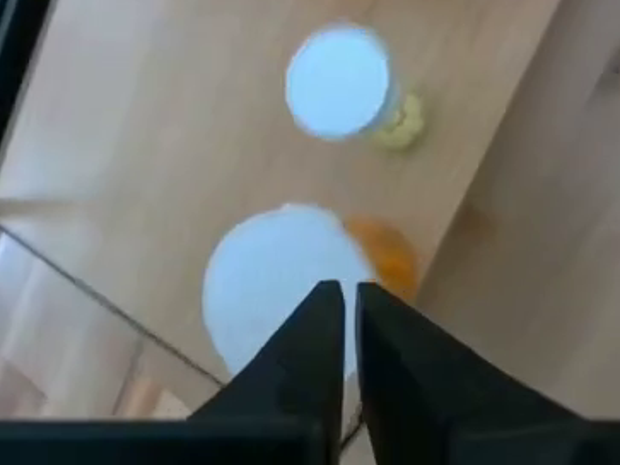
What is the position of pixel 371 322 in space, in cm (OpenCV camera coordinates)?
(1.0, 1.4, 8.7)

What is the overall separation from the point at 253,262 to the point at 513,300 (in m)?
0.130

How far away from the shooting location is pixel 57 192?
24.7cm

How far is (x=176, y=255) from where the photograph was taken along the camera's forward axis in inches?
8.86

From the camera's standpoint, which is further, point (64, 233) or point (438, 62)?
point (64, 233)

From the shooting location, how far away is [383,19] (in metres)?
0.188

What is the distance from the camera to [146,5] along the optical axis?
22.4 centimetres

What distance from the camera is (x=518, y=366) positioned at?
0.223m

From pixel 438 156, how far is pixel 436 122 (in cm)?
1.1

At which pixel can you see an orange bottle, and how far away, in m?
[279, 276], 0.133 m

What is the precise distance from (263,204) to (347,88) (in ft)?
0.278

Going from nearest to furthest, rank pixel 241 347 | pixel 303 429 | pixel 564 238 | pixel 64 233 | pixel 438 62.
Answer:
pixel 303 429, pixel 241 347, pixel 438 62, pixel 564 238, pixel 64 233

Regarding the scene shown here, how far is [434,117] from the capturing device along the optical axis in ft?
0.605

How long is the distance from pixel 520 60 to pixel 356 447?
0.175 meters

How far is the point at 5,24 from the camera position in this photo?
11.49 inches

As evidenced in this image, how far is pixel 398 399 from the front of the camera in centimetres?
7.5

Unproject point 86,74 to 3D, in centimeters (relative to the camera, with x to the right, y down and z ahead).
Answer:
(-9.9, -7.0, 23.8)
